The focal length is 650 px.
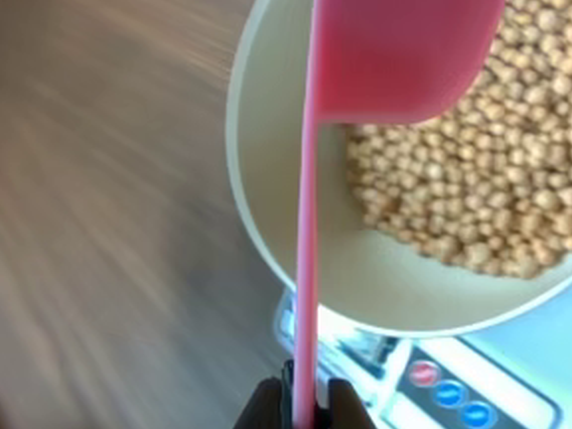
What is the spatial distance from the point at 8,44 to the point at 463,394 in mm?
594

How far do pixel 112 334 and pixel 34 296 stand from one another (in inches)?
4.76

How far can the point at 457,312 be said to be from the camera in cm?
20.6

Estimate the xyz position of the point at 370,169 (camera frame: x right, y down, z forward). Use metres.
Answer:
(0.036, -0.019, 0.274)

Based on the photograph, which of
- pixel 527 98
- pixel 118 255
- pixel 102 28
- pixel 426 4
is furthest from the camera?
pixel 102 28

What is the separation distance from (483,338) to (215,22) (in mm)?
286

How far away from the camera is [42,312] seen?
0.541 m

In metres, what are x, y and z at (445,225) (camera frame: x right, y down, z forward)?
(0.062, 0.004, 0.249)

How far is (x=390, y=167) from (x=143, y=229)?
0.802 feet

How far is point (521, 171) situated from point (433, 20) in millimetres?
136

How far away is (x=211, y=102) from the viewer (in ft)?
1.416

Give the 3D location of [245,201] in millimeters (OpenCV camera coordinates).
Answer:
(-16, -5, 252)

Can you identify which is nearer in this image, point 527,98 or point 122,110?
point 527,98

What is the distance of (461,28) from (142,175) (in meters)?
0.385

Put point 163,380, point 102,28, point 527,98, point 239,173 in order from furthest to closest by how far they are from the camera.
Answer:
point 102,28 → point 163,380 → point 239,173 → point 527,98

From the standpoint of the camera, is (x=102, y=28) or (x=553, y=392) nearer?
(x=553, y=392)

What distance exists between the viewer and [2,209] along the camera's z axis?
24.29 inches

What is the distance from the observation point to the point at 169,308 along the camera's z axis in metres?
0.431

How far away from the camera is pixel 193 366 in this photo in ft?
1.341

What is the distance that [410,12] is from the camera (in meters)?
0.110

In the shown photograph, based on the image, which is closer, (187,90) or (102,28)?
(187,90)

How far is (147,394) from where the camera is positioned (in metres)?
0.435

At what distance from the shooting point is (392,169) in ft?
0.872
